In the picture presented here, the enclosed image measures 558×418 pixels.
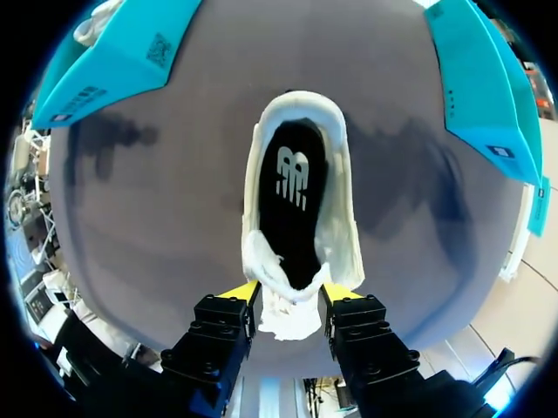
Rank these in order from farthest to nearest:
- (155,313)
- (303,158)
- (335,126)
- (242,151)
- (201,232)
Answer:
(155,313), (201,232), (242,151), (303,158), (335,126)

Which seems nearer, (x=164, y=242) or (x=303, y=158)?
(x=303, y=158)

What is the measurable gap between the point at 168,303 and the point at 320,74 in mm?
432

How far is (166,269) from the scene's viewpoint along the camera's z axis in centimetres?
23.4

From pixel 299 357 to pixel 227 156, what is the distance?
0.411m

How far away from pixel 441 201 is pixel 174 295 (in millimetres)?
476

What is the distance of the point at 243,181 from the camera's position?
0.664 ft

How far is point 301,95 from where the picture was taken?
0.075 meters

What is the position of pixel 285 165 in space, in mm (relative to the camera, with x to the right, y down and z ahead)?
(-5, -43, 161)

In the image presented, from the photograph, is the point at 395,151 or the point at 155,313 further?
the point at 155,313

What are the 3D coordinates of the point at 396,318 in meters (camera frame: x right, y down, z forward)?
(0.222, 0.221, 0.296)

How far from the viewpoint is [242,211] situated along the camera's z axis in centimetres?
21.3

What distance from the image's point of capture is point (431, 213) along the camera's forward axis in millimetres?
229

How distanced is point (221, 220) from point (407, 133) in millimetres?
269

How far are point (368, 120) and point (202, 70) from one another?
0.707ft

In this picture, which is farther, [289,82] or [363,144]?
[363,144]

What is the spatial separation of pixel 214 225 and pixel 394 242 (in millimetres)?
252

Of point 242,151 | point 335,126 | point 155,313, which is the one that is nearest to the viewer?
point 335,126

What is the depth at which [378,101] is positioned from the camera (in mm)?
179

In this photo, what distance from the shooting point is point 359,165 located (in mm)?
204

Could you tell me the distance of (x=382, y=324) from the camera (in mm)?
66

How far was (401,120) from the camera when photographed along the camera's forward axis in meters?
0.187

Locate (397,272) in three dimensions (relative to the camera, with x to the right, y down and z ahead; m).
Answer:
(0.174, 0.096, 0.256)
